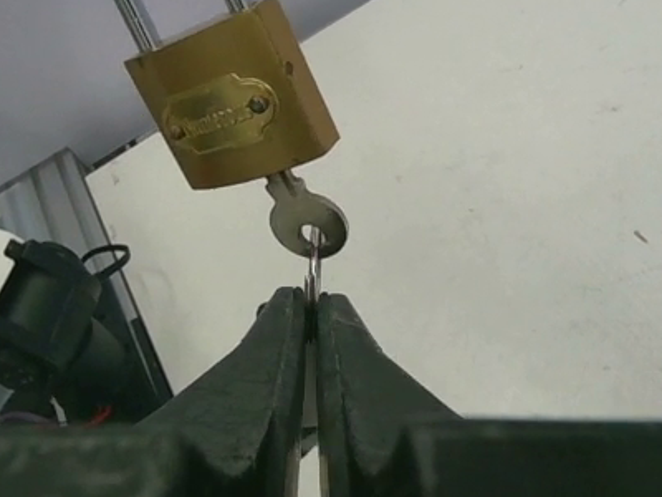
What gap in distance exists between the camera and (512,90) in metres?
0.622

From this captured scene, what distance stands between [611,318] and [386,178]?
21.7 cm

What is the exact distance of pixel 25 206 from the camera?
72.3 centimetres

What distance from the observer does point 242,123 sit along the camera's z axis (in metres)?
0.113

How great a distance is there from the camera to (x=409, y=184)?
1.962 ft

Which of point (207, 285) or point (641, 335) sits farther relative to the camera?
point (207, 285)

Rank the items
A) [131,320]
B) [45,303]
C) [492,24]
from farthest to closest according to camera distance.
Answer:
1. [492,24]
2. [131,320]
3. [45,303]

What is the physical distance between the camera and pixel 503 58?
0.646 meters

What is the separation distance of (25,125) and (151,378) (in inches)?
12.60

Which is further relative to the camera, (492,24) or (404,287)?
(492,24)

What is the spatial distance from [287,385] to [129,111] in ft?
2.349

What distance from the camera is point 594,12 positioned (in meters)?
0.646

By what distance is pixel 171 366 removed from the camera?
56.8 cm

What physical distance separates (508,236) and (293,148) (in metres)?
0.451

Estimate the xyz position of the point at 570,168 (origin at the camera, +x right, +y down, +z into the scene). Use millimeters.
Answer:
(186, -63, 559)

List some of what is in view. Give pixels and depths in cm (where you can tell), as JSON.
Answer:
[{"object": "silver key", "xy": [307, 221]}, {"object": "brass padlock", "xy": [230, 113], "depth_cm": 11.2}]

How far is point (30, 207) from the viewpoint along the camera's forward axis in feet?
2.358

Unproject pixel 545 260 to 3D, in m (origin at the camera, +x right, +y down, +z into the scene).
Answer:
(0.155, 0.009, 0.522)
